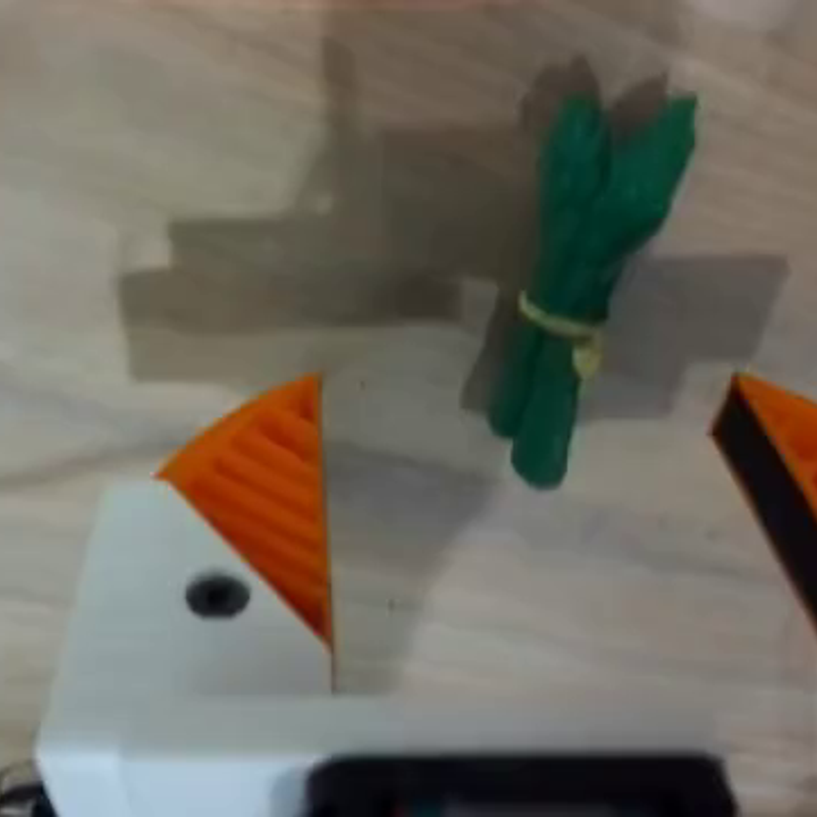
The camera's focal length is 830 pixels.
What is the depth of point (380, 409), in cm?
24.6
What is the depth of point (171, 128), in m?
0.202
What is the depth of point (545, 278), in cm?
21.7
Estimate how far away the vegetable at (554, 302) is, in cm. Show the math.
Real span ≈ 9.0 cm
Opposite edges: (501, 437), (625, 124)
Span in the image = √((625 − 501)² + (437 − 124)²) = 337 px
Depth = focal length × real span ÷ span in the image = 830 × 9.0 ÷ 337 = 22.2 cm
